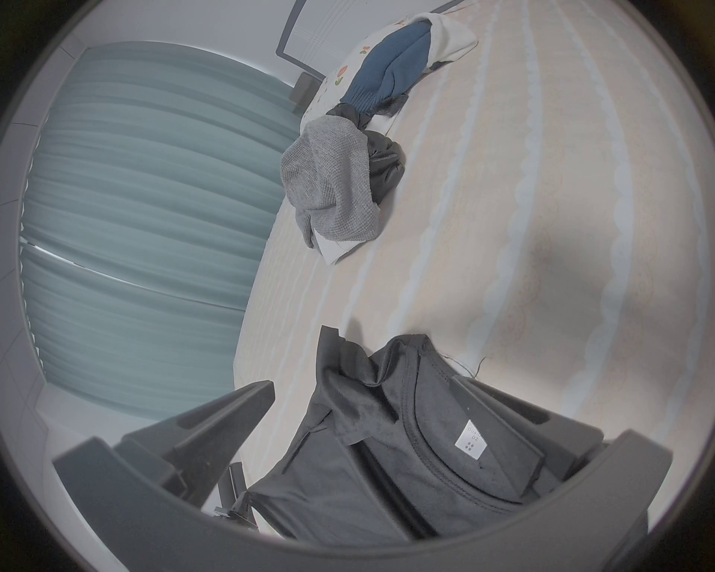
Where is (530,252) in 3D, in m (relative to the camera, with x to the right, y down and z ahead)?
(0.120, -0.024, 0.103)

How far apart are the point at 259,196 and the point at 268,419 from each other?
4.254 ft

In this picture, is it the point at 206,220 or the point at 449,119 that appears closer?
the point at 449,119

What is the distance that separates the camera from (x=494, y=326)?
0.12 metres

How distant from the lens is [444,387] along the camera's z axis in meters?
0.13

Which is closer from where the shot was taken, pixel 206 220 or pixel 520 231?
pixel 520 231

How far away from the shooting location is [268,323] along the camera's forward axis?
558 mm

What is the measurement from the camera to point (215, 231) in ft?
3.58

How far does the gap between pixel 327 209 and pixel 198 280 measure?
1401mm

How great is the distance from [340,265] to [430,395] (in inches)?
8.36

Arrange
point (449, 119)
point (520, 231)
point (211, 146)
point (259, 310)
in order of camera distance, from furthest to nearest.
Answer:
point (211, 146) → point (259, 310) → point (449, 119) → point (520, 231)

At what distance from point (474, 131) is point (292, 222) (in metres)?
0.59

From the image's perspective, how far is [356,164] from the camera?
20.0cm

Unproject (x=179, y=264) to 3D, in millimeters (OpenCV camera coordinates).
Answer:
(-1217, -153, 1022)

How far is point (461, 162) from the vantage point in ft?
0.53

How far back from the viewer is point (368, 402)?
6.61 inches

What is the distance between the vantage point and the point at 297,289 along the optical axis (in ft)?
1.36

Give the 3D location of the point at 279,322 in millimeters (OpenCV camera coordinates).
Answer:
(-200, 93, 471)

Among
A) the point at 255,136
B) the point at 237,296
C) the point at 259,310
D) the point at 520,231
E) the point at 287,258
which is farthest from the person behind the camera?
the point at 237,296

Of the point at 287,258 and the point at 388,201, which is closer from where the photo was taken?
the point at 388,201

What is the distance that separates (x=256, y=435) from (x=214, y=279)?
1.13 meters

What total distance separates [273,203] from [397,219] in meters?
1.29

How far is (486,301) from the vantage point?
12.3 centimetres
